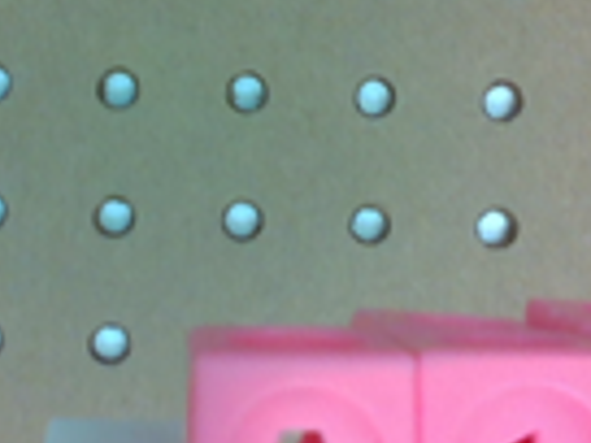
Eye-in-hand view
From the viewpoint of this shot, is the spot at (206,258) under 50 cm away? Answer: yes
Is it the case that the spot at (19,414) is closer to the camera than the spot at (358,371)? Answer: no
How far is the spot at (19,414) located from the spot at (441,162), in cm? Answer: 9.7 cm
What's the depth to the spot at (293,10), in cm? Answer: 26.1 cm
